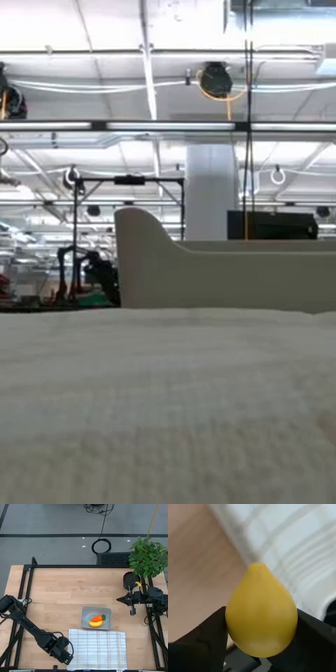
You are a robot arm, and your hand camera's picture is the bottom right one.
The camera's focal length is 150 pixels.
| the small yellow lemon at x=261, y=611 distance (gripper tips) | 38 mm. |
